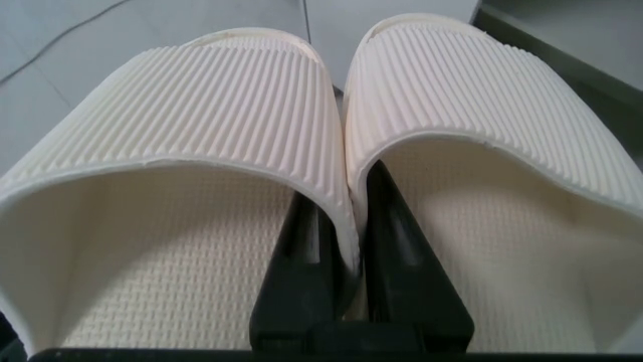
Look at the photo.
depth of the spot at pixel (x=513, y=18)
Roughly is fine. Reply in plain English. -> Somewhere near 39 centimetres.
